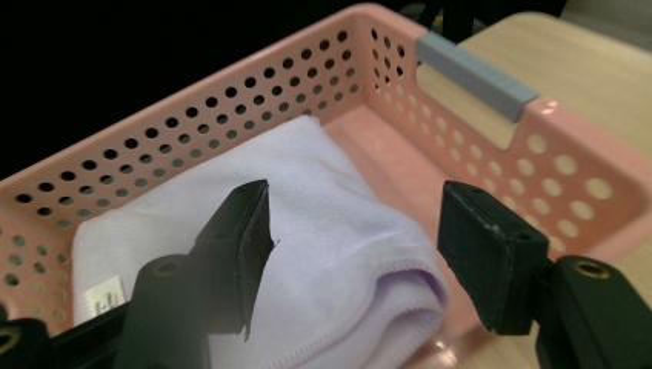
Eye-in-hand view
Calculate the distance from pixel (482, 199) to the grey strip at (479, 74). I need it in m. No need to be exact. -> 0.11 meters
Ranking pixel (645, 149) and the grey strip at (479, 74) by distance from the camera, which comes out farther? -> pixel (645, 149)
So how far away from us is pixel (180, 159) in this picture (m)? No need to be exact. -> 0.25 meters
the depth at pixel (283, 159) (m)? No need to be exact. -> 0.23 meters
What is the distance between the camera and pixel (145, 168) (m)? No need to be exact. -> 0.24 meters
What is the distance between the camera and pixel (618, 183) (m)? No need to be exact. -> 0.13 meters
